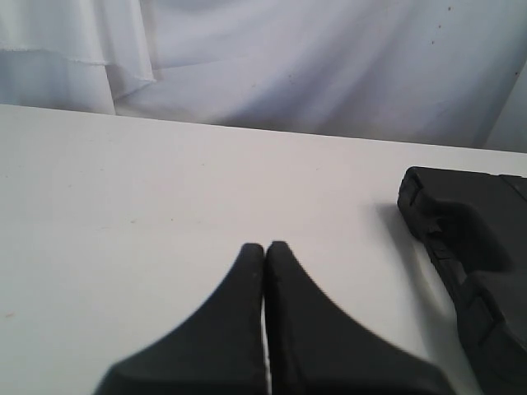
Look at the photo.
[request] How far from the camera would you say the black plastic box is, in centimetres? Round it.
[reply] 40cm
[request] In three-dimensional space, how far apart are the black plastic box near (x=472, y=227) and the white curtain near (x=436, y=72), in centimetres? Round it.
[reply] 54cm
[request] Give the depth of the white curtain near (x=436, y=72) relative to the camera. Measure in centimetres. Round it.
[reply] 84cm
